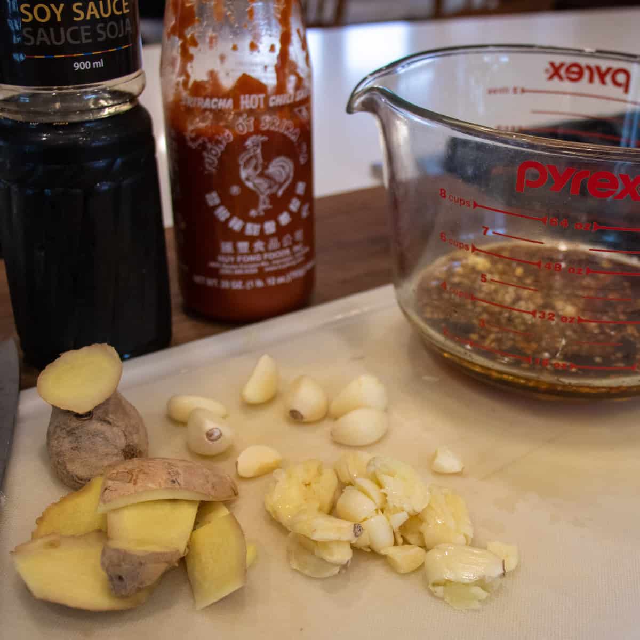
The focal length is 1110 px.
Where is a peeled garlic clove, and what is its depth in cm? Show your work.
Position in the image: (462, 574)
Edge pixels: (424, 569), (500, 578)
Apparent size = sqrt((500 - 424)^2 + (578 - 569)^2) = 77 px
Physical size ≈ 2.6 cm
Depth = focal length * physical size / apparent size = 1110 * 2.6 / 77 = 37.5 cm
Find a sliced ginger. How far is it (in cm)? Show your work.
Position in the image: (70, 572)
Edge pixels: (15, 548), (141, 602)
Apparent size = sqrt((141 - 15)^2 + (602 - 548)^2) = 137 px
Physical size ≈ 4.4 cm
Depth = focal length * physical size / apparent size = 1110 * 4.4 / 137 = 35.6 cm
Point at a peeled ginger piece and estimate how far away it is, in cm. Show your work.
Position in the image: (81, 378)
Edge pixels: (40, 397), (120, 361)
Apparent size = sqrt((120 - 40)^2 + (397 - 361)^2) = 88 px
Physical size ≈ 3.1 cm
Depth = focal length * physical size / apparent size = 1110 * 3.1 / 88 = 39.1 cm
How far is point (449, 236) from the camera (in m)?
0.459
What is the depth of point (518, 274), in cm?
46.7
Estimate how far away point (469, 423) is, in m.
0.446
